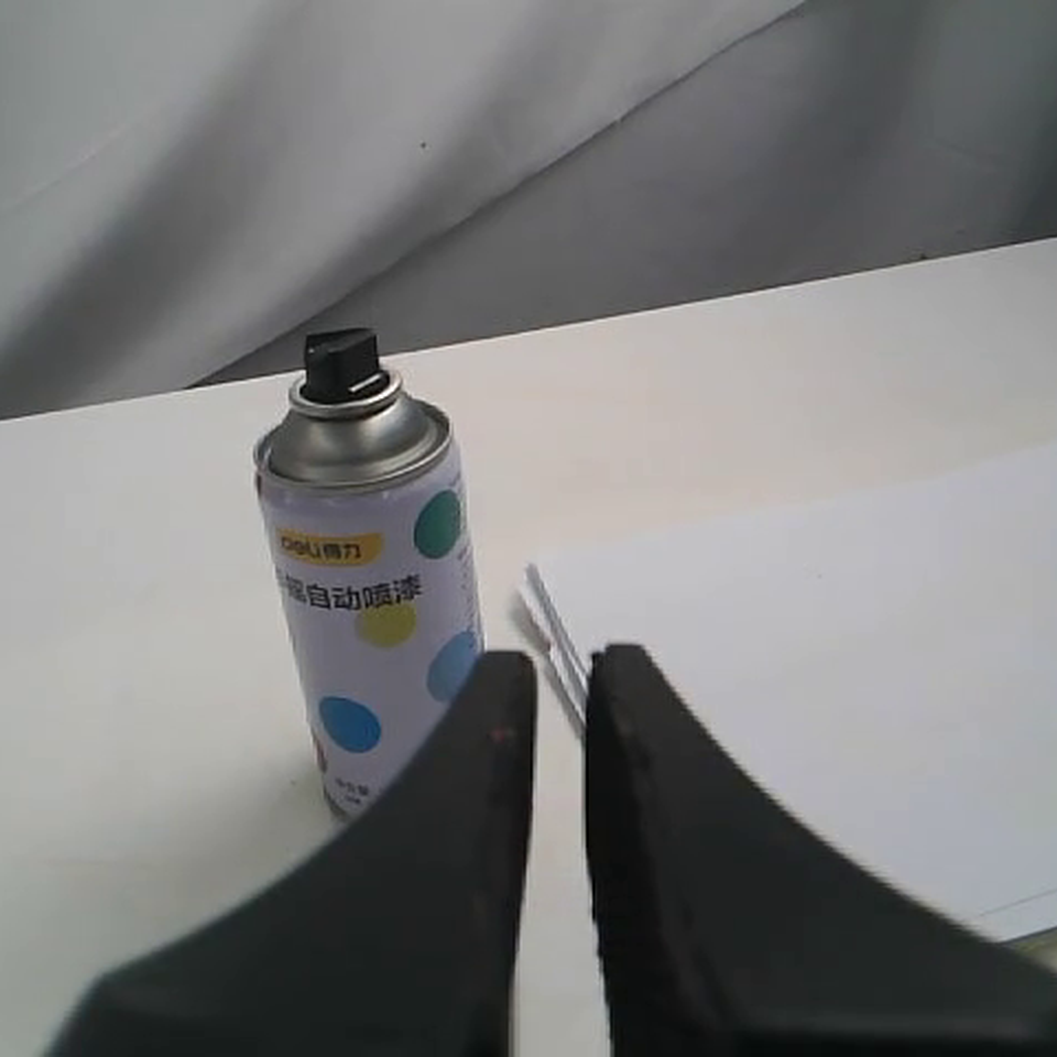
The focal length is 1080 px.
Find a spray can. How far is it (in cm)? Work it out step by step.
Pixel: (360, 483)
Endpoints: (281, 587), (470, 545)
Apparent size = sqrt((470 - 281)^2 + (587 - 545)^2) = 194 px
Physical size: about 5.7 cm
Depth = focal length * physical size / apparent size = 1080 * 5.7 / 194 = 31.7 cm
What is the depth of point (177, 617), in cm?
47.3
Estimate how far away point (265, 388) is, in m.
0.674
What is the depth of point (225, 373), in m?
0.942
